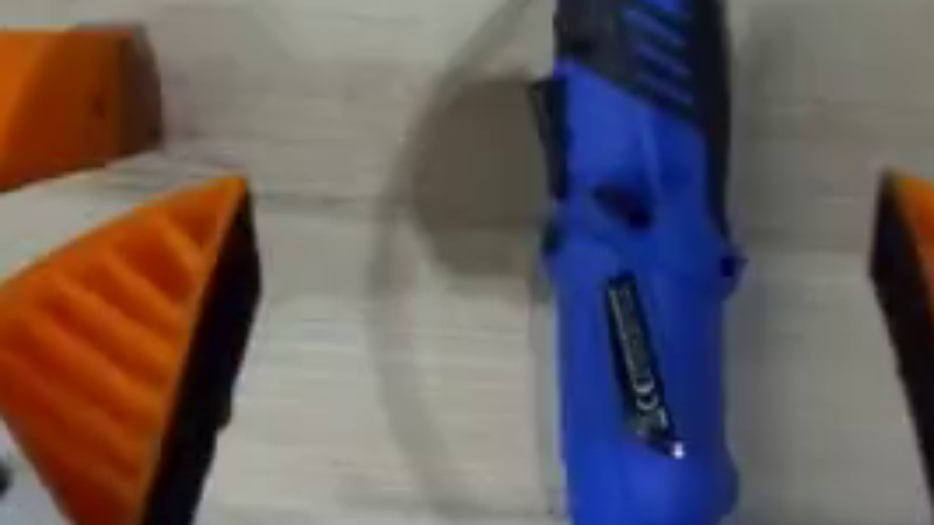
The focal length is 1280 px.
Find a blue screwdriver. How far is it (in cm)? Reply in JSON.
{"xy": [631, 99], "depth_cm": 34.0}
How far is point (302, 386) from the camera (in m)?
0.390
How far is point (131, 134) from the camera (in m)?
0.383
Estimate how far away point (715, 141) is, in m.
0.348
